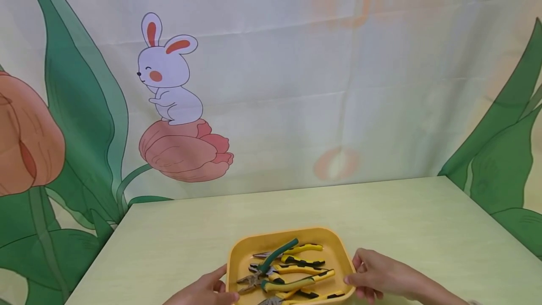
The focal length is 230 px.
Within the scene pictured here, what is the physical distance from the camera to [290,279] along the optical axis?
46.2cm

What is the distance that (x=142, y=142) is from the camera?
1.876 feet

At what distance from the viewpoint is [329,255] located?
1.676 ft

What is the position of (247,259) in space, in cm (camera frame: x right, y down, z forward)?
(-6.6, 27.2, 51.4)

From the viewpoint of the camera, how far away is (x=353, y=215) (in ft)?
2.10

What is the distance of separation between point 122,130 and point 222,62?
30.4 centimetres

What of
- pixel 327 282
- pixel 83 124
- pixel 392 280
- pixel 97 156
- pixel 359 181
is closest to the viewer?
pixel 392 280

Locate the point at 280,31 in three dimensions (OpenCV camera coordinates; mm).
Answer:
(8, -260, 442)

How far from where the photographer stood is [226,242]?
604 millimetres

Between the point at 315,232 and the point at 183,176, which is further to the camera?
the point at 183,176

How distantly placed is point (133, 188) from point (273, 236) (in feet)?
1.51

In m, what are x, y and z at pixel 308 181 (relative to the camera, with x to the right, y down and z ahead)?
(0.101, 0.106, 0.709)

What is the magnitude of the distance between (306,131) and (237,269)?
39.6cm

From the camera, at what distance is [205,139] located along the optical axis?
577 mm

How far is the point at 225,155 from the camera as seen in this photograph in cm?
61.6

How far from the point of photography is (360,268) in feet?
1.40

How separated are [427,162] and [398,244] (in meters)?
0.32

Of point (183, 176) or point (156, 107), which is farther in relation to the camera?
point (183, 176)

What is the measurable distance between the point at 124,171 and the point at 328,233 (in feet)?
1.89

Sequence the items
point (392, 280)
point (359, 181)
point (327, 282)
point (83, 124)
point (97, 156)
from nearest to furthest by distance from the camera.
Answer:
point (392, 280) → point (327, 282) → point (83, 124) → point (97, 156) → point (359, 181)

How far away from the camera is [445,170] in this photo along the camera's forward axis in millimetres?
708

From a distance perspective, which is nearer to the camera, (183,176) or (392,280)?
(392,280)

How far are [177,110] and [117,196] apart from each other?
0.39 m
